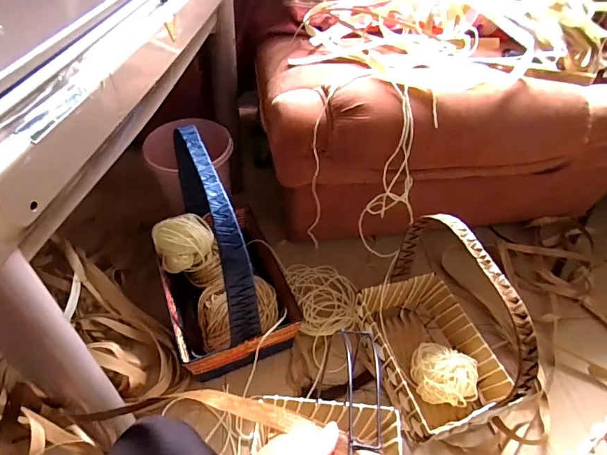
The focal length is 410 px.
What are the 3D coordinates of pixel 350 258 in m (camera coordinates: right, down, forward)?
(0.148, 0.097, 1.257)

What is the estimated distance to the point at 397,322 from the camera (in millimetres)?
1092

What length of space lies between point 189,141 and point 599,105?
40.17 inches

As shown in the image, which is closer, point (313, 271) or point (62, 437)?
point (62, 437)

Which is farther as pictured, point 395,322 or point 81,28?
point 395,322

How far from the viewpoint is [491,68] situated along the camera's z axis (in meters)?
0.99

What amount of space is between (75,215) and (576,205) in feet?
5.19

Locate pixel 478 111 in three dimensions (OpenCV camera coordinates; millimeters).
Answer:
(374, -248, 859)

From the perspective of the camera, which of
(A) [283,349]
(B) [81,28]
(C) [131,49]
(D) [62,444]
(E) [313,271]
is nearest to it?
(B) [81,28]

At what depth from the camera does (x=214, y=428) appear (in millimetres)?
886

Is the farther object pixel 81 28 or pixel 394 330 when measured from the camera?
pixel 394 330

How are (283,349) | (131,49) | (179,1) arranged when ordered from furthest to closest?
(283,349) > (179,1) > (131,49)

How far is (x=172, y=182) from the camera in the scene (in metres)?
1.21

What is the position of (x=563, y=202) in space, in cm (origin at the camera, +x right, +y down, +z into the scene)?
(85.2, -8.1, 131.2)

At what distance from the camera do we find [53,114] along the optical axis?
41.3 centimetres

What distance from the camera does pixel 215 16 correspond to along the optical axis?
1.02 m

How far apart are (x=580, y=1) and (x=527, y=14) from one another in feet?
0.63

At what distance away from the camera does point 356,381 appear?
1.00 meters

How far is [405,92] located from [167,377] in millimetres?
795

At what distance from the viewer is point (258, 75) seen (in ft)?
3.76

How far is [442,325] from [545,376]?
1.009 ft

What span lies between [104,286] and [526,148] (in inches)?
43.21

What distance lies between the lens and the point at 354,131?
839 mm
